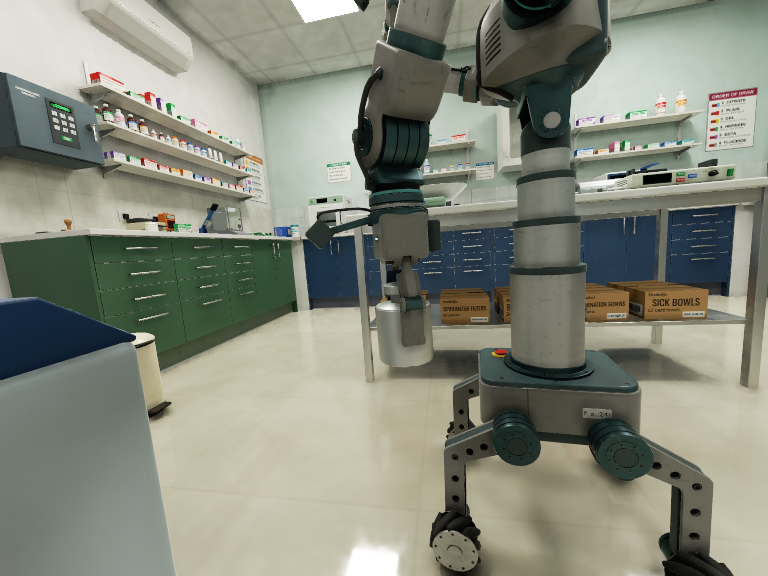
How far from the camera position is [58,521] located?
0.379 meters

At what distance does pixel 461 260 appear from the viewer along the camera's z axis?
3.461 m

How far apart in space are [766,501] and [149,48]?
419.8 centimetres

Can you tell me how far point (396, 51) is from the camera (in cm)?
27.2

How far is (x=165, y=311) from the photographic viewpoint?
201.5 centimetres

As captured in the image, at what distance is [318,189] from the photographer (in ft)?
13.910

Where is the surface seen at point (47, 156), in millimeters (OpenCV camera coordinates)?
(-1929, -754, 1777)

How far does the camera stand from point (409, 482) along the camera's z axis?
0.940m

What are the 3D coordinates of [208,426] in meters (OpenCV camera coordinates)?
(-0.757, 0.597, 1.336)

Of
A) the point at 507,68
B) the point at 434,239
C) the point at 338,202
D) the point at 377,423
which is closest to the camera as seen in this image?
the point at 434,239

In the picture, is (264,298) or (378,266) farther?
(378,266)

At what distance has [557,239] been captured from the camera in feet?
2.165

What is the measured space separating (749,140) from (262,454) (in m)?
5.311

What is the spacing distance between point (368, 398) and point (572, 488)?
33.92 inches

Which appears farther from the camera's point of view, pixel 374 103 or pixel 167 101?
pixel 167 101

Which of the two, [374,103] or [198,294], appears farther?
[198,294]

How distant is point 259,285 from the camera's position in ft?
10.018

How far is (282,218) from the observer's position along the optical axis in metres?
4.392

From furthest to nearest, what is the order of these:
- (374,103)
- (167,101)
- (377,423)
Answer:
(167,101), (377,423), (374,103)

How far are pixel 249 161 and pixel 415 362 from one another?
4.329 m

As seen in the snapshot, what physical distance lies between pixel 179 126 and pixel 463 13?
2.971 meters

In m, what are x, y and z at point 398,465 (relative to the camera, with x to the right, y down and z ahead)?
(0.048, 0.582, 1.017)

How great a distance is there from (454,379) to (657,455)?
1068 millimetres
